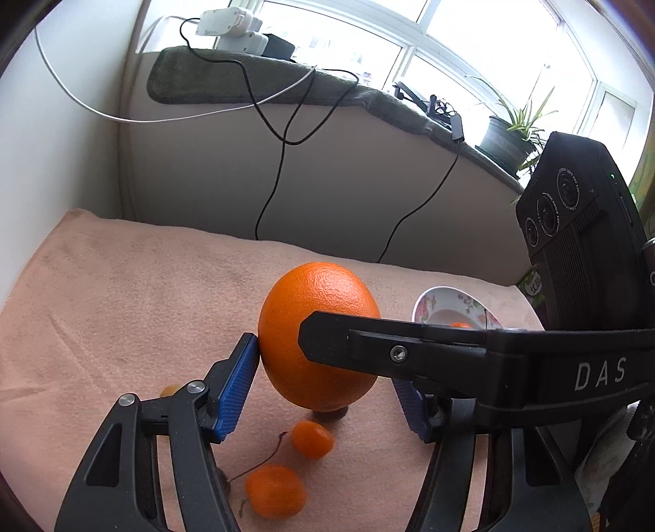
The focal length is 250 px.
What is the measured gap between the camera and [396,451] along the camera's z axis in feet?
0.505

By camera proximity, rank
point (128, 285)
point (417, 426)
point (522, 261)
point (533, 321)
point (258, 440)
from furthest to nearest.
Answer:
point (522, 261)
point (533, 321)
point (128, 285)
point (258, 440)
point (417, 426)

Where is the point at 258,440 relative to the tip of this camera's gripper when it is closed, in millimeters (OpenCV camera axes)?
(-42, 76, 4)

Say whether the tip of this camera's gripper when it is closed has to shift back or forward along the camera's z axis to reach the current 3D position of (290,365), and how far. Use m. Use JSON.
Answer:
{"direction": "back", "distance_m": 0.034}

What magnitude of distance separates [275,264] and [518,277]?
2.898 feet

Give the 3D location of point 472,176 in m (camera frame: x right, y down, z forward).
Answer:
(0.291, -0.186, 0.402)

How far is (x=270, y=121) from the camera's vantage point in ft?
0.962

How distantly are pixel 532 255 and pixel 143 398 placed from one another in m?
0.267

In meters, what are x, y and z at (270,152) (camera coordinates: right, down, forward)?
(-0.074, -0.170, 0.322)

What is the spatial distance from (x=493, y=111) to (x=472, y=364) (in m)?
1.563

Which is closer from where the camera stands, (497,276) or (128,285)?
(128,285)

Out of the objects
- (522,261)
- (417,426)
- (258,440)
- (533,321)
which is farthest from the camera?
(522,261)

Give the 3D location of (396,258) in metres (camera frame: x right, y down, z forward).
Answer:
(0.157, -0.029, 0.518)

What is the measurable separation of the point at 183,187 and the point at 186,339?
0.276 meters

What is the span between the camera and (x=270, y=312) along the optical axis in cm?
10.7

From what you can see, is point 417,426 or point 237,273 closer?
point 417,426

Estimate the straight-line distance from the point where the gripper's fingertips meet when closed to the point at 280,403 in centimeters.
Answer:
7.1

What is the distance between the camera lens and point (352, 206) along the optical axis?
0.407 metres

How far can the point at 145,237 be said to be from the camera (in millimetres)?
211

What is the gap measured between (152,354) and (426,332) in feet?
0.584

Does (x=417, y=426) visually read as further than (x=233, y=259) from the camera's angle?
No

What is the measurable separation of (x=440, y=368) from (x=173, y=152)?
0.400 meters

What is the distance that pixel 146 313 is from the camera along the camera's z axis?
6.42 inches

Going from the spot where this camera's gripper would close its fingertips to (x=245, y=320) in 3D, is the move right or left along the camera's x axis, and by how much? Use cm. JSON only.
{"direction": "left", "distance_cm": 6.3}

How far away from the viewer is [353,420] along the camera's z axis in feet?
0.545

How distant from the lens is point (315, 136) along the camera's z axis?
0.317 metres

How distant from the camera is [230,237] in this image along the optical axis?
0.841ft
